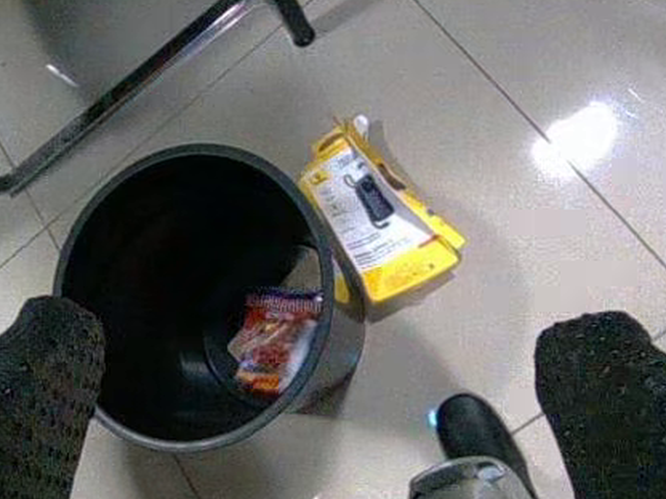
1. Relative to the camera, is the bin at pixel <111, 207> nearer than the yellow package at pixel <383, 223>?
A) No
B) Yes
B
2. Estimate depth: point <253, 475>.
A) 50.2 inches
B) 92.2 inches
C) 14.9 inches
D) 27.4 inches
D
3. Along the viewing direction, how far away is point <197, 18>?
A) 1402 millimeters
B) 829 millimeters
B
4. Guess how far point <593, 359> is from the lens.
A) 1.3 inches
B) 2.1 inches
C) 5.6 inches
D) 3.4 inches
D
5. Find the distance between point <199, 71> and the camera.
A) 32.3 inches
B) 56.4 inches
A
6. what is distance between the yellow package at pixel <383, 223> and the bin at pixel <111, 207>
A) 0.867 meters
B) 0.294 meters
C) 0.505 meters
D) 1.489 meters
B
